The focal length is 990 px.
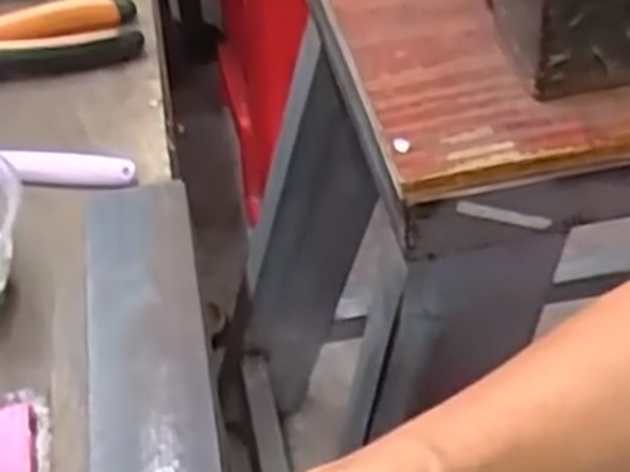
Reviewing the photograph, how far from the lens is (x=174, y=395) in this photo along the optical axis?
0.40 meters

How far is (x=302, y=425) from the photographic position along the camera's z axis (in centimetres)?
123.7

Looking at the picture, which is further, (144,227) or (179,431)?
(144,227)

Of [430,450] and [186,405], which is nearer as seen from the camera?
[430,450]

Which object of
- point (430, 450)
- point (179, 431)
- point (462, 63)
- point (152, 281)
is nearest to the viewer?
point (430, 450)

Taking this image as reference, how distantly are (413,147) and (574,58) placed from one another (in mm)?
106

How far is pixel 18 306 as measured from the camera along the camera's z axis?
447mm

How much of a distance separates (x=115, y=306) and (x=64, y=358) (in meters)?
0.03

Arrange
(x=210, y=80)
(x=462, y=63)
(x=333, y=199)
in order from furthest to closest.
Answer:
(x=210, y=80) → (x=333, y=199) → (x=462, y=63)

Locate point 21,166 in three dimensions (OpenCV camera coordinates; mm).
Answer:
(-149, -35, 497)

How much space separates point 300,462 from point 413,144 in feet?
2.42

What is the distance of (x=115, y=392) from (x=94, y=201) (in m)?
0.12

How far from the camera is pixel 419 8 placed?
656mm

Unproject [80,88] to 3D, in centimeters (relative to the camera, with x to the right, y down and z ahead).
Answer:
(-13.3, -8.4, 55.2)

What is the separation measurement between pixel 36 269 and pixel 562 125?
0.972 feet

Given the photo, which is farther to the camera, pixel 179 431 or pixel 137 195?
pixel 137 195

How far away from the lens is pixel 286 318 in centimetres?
106.2

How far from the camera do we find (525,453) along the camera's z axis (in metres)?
0.34

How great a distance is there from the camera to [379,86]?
593mm

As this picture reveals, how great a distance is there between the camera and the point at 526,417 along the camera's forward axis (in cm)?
34.6

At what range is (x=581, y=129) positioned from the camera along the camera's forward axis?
0.55 metres

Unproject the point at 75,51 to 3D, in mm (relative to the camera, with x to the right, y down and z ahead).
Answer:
(-139, -107, 563)
